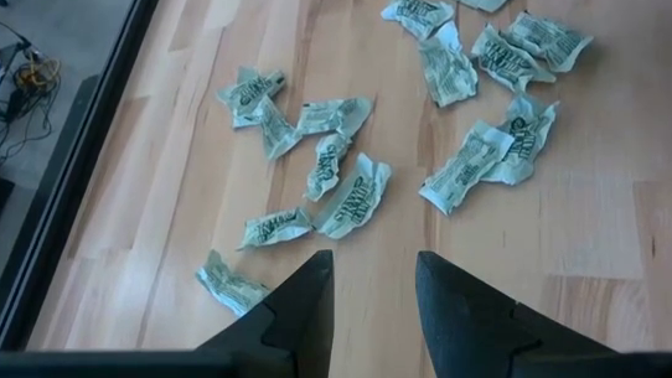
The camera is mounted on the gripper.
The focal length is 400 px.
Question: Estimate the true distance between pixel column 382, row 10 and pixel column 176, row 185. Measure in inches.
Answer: 8.7 inches

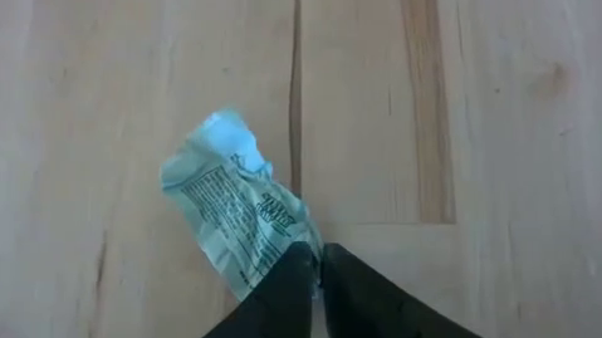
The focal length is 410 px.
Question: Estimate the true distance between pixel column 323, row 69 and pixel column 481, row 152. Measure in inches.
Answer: 2.1 inches

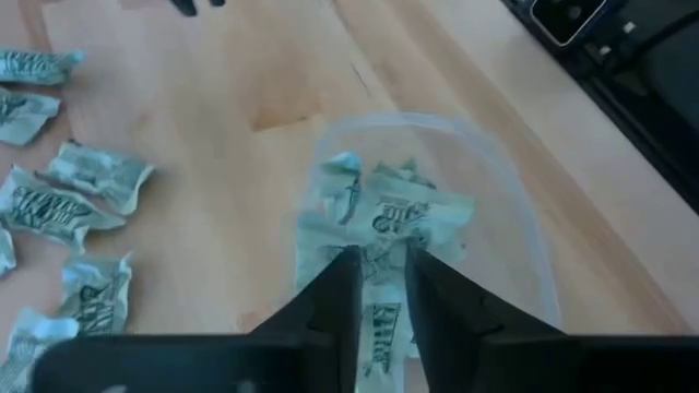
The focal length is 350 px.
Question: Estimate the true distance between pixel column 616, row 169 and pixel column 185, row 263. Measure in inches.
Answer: 10.4 inches

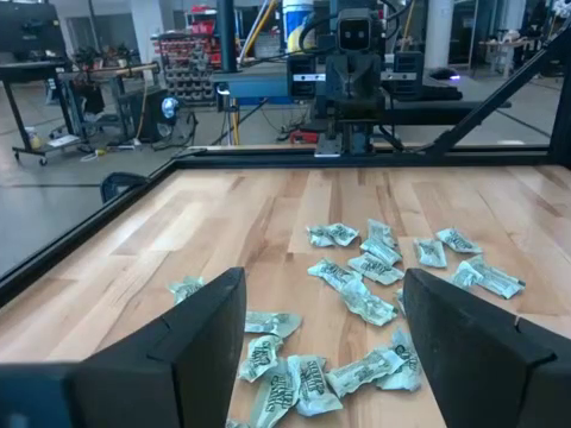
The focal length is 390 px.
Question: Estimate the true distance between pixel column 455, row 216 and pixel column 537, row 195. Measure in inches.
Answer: 5.6 inches

